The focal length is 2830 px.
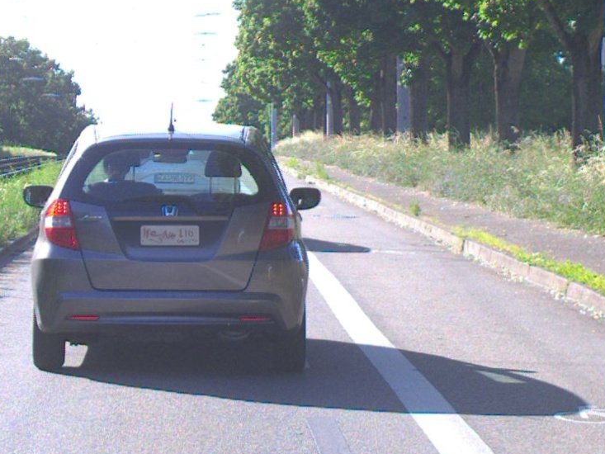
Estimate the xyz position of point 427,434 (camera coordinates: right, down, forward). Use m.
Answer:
(0.62, 1.01, 13.98)

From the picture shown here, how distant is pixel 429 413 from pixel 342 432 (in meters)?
1.10

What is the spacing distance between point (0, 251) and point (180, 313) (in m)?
12.8

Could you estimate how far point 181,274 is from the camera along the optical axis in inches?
631

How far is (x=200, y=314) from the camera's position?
15997mm

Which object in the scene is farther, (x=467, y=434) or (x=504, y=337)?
(x=504, y=337)

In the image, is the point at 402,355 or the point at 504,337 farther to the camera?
the point at 504,337

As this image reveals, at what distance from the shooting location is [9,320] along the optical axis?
21256 millimetres

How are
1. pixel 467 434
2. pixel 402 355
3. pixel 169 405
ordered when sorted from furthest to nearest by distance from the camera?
pixel 402 355 → pixel 169 405 → pixel 467 434

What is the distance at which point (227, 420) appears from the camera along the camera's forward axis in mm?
14493

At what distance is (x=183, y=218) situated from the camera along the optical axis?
16.1 m

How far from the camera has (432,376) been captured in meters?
17.2

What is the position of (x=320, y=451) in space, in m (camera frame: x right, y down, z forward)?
(0.08, 1.04, 13.23)

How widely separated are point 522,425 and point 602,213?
75.5 ft

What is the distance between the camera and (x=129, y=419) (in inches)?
566

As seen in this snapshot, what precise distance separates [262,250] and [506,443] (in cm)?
290

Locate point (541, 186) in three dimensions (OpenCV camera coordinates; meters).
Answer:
(3.69, -0.61, 43.68)

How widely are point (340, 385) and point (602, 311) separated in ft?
25.1

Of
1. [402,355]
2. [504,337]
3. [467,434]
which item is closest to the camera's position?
[467,434]

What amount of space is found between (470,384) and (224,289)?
5.49ft

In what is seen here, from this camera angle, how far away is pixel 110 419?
47.4 ft

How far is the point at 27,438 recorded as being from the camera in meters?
13.6
